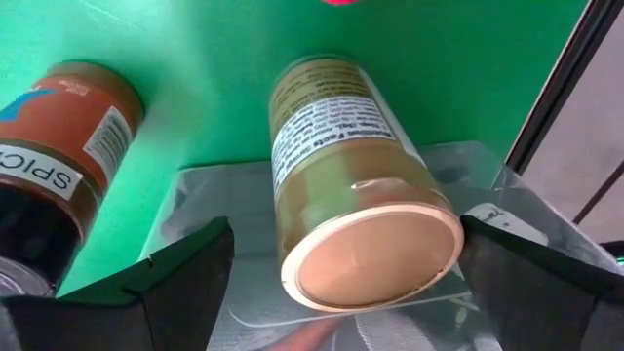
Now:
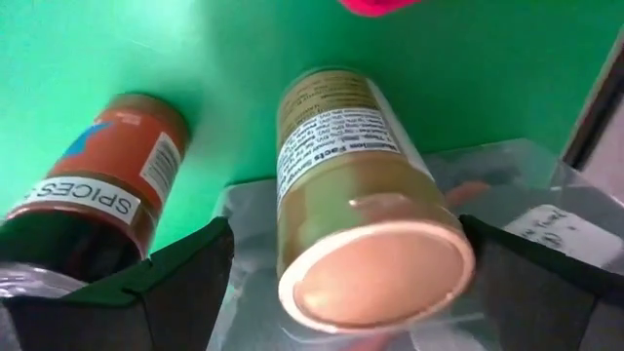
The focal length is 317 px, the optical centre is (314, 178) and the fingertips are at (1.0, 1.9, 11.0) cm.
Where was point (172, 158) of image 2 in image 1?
[121, 134]
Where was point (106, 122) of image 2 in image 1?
[46, 89]
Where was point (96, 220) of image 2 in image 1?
[27, 194]
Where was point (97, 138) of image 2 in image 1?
[33, 106]
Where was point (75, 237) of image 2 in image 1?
[3, 211]
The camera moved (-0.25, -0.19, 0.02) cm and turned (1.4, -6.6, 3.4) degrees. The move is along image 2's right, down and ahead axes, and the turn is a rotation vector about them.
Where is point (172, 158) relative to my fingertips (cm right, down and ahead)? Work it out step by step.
In image 1: (121, 134)
Lens distortion: small
Corrected for the turn = (121, 134) rotated by (-1.4, 6.6, -3.4) degrees = (167, 154)
Shift in x = 167 − 172 = -5 px, too small to triangulate
Depth ≈ 15.0 cm
Right of the camera = (x − centre x) × depth / focal length = (172 − 314) × 15.0 / 317 = -6.7 cm
Down from the camera = (y − centre y) × depth / focal length = (158 − 178) × 15.0 / 317 = -0.9 cm
Offset = (right, down, depth) − fingertips = (-6.7, -0.9, 15.0) − (1.0, 1.9, 11.0) = (-7.7, -2.8, 4.0) cm
Is that point where the fingertips would close? no
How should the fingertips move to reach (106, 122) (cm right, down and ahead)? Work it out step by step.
In image 1: (46, 89)
Lens distortion: small
Corrected for the turn = (46, 89) rotated by (-1.4, 6.6, -3.4) degrees = (101, 118)
Shift in x = 101 − 106 = -5 px, too small to triangulate
Depth ≈ 13.7 cm
Right of the camera = (x − centre x) × depth / focal length = (106 − 314) × 13.7 / 317 = -9.0 cm
Down from the camera = (y − centre y) × depth / focal length = (122 − 178) × 13.7 / 317 = -2.4 cm
Offset = (right, down, depth) − fingertips = (-9.0, -2.4, 13.7) − (1.0, 1.9, 11.0) = (-10.0, -4.3, 2.7) cm
Is that point where the fingertips would close? no
